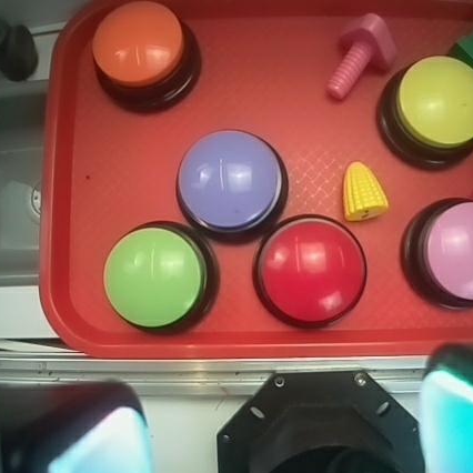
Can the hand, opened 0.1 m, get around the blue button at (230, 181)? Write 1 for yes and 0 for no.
1
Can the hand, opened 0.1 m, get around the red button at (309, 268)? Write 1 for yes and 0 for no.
1
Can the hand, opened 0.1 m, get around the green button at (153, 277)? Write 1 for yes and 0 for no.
1
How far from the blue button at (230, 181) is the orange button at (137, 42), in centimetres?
13.0 cm
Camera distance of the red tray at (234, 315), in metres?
0.291 m
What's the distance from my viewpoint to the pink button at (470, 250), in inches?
10.3 in
